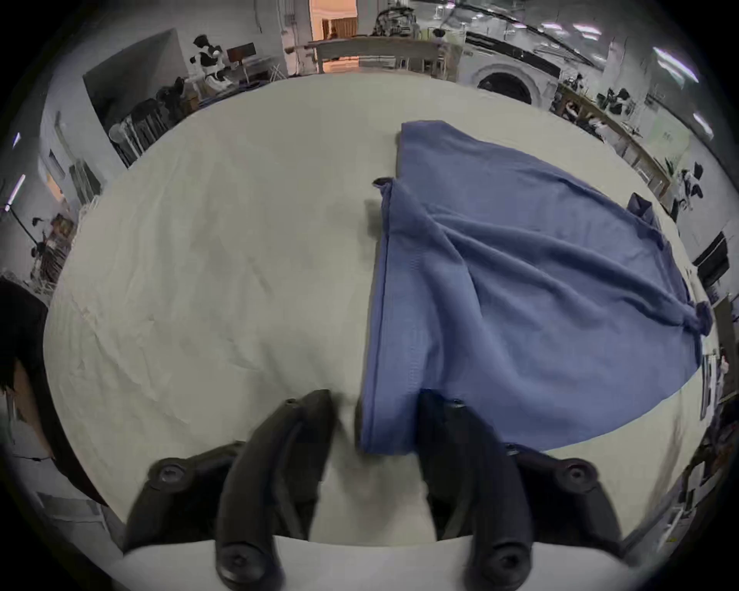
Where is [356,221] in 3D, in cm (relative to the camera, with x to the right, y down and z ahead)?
(-1.0, -5.5, 15.5)

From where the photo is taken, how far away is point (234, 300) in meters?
0.129

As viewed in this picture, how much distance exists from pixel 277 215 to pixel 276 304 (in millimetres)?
77

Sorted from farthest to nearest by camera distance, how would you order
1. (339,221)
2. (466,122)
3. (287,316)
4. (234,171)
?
(466,122) → (234,171) → (339,221) → (287,316)

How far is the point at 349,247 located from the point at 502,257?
13.2 centimetres

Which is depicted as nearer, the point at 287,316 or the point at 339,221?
the point at 287,316

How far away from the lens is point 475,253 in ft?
0.567

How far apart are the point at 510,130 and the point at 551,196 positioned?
0.182 m

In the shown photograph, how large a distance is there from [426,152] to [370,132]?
0.078 m

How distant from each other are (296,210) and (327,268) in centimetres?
6.3

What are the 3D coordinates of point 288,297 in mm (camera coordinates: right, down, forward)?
(-50, 1, 130)

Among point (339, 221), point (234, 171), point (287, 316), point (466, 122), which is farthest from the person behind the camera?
point (466, 122)

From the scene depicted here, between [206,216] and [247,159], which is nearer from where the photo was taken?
[206,216]

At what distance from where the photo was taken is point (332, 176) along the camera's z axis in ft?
0.582

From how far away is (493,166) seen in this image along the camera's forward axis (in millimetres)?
215

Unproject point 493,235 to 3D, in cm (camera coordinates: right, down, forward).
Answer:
(11.3, -5.5, 17.5)

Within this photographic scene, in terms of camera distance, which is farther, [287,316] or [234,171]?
[234,171]

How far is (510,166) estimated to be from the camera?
0.215 m

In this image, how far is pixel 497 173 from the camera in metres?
0.212

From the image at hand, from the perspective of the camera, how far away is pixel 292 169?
18.5 centimetres

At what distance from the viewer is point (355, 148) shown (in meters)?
0.199

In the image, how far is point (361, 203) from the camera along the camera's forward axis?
16.2 cm

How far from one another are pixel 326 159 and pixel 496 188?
18.8cm
